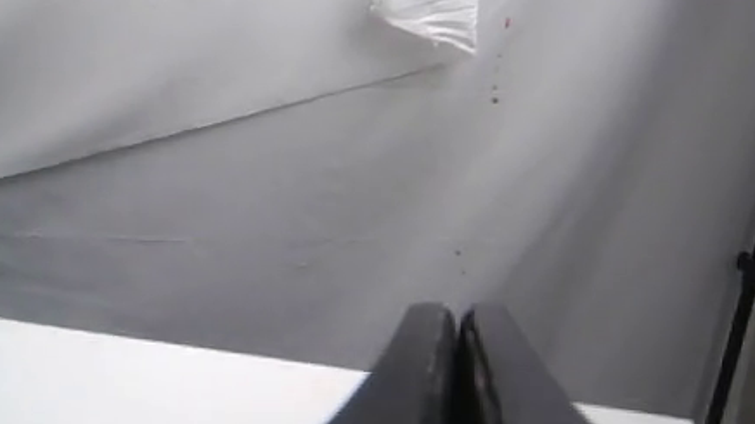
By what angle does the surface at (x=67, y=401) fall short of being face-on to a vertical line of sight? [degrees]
around 0 deg
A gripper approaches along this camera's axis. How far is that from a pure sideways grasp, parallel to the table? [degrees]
around 20 deg
